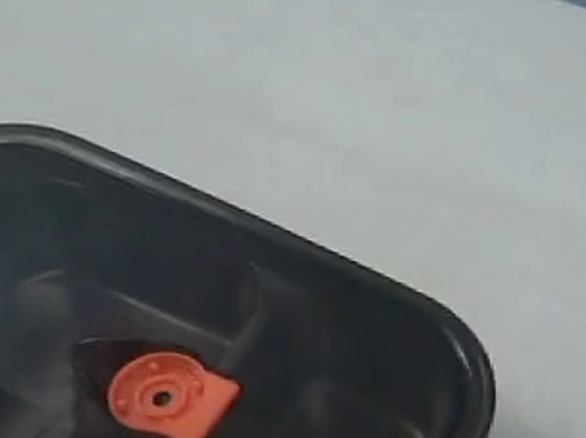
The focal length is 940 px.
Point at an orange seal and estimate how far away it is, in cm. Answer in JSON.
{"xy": [164, 394], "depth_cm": 31.2}
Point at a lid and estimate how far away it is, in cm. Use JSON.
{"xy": [118, 413], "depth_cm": 30.6}
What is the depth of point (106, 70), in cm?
47.4
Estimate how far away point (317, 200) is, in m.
0.437
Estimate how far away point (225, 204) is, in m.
0.343
